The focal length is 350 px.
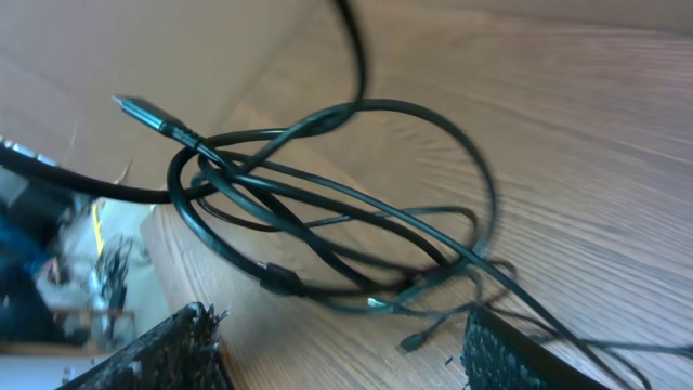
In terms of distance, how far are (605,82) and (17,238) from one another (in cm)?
400.5

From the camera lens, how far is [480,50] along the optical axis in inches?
22.86

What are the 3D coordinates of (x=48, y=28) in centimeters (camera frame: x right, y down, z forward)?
(-55.6, -31.0, 65.5)

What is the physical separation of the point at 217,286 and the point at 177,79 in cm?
49.9

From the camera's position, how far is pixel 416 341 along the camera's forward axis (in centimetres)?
42.7

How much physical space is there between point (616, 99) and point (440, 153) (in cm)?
22.4

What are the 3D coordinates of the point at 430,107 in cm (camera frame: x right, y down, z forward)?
(14.5, -14.2, 58.2)

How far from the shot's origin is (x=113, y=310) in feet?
8.09

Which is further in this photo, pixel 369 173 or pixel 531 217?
pixel 369 173

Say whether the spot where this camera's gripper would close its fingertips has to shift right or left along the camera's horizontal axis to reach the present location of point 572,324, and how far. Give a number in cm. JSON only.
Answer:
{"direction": "right", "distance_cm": 23.3}

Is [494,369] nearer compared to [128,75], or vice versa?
[494,369]

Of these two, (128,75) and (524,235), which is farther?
(128,75)

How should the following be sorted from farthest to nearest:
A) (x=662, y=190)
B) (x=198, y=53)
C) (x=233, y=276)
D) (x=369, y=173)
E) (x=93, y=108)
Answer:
(x=198, y=53)
(x=93, y=108)
(x=233, y=276)
(x=369, y=173)
(x=662, y=190)

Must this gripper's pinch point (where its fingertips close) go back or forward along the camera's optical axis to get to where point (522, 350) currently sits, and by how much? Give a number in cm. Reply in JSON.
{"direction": "back", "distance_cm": 2.7}

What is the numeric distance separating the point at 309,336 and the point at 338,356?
0.192 feet

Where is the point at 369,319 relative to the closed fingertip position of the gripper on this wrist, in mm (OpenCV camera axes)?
(36, 134, 377)

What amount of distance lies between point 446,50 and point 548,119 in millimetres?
239

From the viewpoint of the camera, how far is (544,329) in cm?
36.5

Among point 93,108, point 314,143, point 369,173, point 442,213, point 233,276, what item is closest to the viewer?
point 442,213

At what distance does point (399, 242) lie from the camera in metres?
0.50

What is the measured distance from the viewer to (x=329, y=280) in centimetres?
53.4

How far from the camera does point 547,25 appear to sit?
532 mm

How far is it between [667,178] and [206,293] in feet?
2.31

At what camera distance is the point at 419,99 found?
0.60 meters

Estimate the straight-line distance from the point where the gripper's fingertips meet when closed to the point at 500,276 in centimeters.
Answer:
35.6

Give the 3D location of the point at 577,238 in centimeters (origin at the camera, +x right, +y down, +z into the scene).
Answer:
(26.0, 5.0, 38.6)

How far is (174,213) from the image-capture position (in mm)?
855
